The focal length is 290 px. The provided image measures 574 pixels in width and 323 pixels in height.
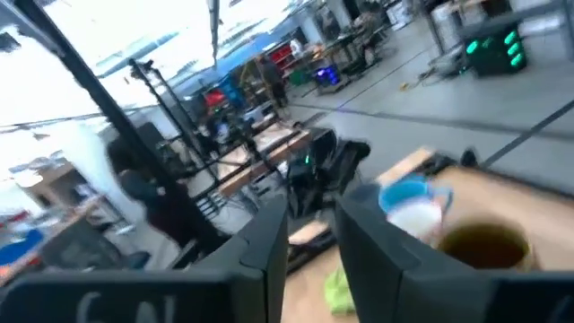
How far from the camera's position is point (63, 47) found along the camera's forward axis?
2.077 ft

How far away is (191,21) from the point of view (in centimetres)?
450.0

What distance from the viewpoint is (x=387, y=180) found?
3.318 feet

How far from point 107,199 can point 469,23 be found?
204.43 inches

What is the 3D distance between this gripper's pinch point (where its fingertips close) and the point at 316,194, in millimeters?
602

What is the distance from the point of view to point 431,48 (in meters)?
4.46

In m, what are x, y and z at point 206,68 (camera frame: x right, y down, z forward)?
(-1.317, -1.543, 4.844)

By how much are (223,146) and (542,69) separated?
3.13 meters

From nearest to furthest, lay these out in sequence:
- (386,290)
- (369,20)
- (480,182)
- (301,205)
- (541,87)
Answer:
1. (386,290)
2. (301,205)
3. (480,182)
4. (541,87)
5. (369,20)

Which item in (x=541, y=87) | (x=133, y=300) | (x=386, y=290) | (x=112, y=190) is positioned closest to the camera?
(x=133, y=300)

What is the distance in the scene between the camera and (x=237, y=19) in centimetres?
497.1

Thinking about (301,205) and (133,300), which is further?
(301,205)

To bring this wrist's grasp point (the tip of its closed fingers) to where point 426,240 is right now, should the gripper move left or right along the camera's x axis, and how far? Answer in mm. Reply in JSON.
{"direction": "right", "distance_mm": 182}

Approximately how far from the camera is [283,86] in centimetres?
555.1

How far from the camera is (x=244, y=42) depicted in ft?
16.68

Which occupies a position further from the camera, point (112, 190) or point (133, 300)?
point (112, 190)

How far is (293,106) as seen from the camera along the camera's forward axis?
19.411 ft

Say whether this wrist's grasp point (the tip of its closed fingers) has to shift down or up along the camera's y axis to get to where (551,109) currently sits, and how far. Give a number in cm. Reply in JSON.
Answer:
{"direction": "up", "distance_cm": 41.7}

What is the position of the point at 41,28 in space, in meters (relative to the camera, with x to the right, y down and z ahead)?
(-0.530, -0.289, 0.626)

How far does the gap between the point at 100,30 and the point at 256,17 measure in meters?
2.42

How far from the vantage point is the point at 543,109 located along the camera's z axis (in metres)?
2.25

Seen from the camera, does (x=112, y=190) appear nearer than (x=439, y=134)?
No

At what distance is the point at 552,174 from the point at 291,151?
158.8 centimetres

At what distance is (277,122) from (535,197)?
2151 mm

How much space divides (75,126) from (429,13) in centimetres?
511.9

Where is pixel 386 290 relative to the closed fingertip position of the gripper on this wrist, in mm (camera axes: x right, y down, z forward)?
(13, 12, -42)

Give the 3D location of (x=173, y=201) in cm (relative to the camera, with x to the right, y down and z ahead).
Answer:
(-29.1, 10.5, 75.4)
